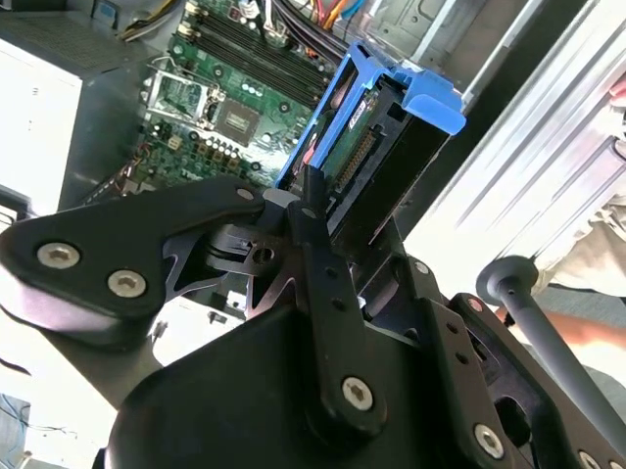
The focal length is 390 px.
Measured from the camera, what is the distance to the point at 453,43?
0.379 m

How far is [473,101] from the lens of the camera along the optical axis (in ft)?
0.816

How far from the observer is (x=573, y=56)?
15.18 inches

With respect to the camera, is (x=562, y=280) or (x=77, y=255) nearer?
(x=77, y=255)

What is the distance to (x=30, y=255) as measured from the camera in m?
0.063

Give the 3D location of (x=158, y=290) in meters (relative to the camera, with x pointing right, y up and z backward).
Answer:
(-0.028, -0.010, -0.070)

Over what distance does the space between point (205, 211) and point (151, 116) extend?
0.370m

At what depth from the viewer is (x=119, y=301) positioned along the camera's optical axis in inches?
2.53

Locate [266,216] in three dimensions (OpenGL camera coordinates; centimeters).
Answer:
(-1.4, 0.5, -11.9)

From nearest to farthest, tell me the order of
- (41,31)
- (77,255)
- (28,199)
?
(77,255), (41,31), (28,199)

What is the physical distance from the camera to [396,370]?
3.21 inches

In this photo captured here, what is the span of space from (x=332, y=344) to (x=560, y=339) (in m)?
0.496

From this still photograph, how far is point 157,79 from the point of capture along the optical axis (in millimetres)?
372

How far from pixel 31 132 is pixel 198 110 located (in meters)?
0.158

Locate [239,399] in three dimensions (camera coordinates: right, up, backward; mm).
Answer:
(-12, -26, -62)

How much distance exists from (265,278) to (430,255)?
43.5 cm

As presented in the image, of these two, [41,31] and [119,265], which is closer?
[119,265]

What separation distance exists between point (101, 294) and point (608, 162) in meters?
0.535

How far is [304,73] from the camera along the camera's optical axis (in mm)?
381

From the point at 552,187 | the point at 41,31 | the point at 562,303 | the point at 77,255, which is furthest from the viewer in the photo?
the point at 562,303

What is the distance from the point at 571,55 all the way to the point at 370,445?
0.461m

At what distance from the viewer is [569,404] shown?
9.0cm

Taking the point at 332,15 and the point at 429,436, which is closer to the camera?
the point at 429,436
